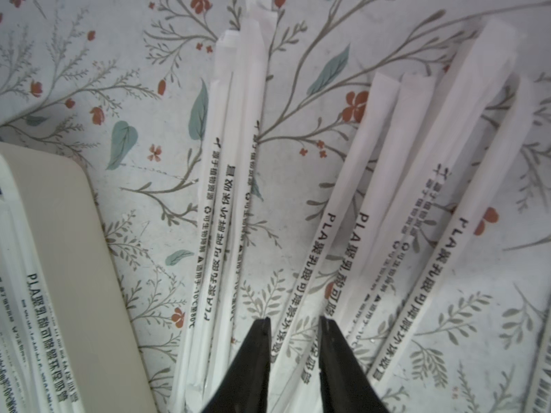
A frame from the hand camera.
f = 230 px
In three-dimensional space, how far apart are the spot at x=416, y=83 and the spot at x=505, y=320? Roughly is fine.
The direct distance between the spot at x=416, y=83 and the spot at x=505, y=320 works out to 5 inches.

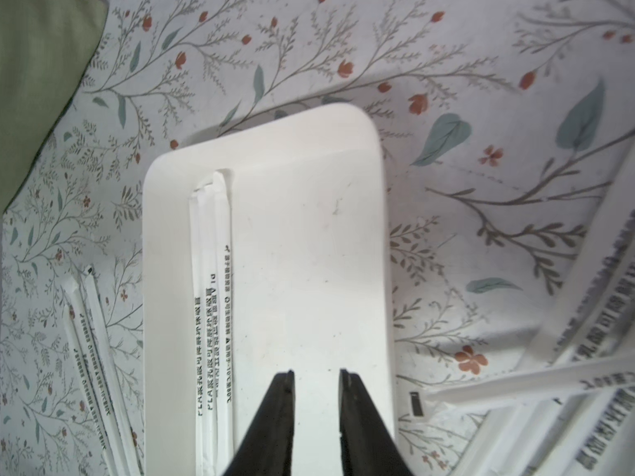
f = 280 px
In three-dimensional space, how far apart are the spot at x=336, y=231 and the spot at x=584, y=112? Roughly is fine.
The direct distance between the spot at x=336, y=231 and the spot at x=584, y=112 works out to 5 inches.

